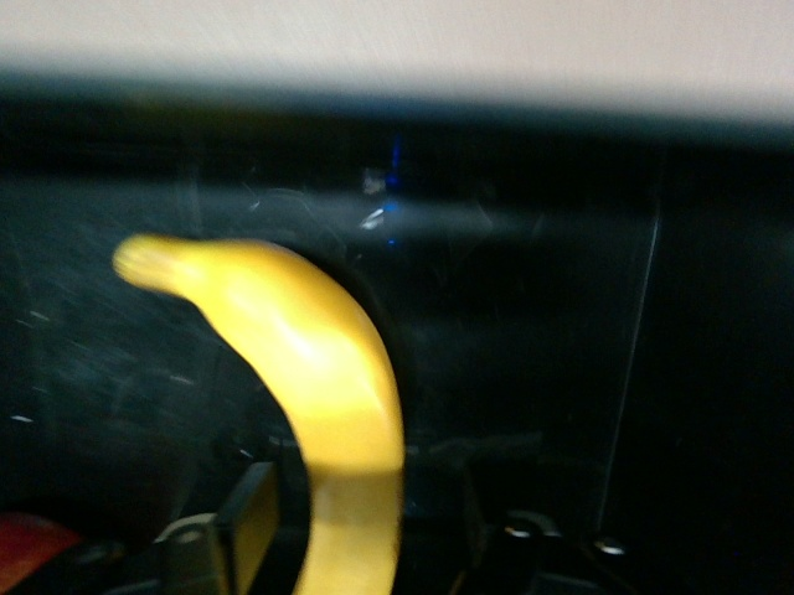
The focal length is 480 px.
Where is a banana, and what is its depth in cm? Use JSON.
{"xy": [307, 337], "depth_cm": 15.0}
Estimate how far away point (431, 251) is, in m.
0.171
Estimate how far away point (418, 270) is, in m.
0.173
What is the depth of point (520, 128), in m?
0.160
